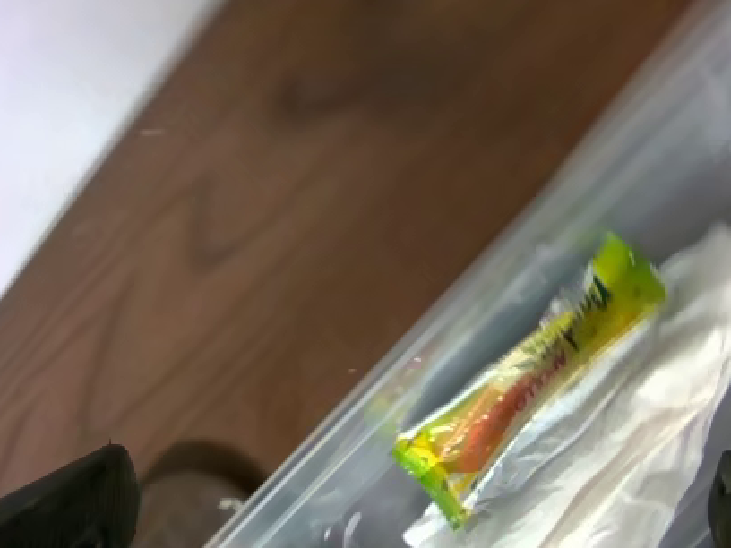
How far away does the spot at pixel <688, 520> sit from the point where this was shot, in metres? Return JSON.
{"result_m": 0.224}
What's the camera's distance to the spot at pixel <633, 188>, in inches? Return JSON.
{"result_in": 9.4}
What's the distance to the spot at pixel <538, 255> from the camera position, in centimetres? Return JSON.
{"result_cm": 25.1}
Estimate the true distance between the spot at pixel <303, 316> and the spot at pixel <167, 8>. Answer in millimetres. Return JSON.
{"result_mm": 170}
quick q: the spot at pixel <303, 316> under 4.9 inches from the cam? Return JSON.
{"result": false}
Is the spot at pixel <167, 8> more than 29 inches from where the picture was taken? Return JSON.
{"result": false}
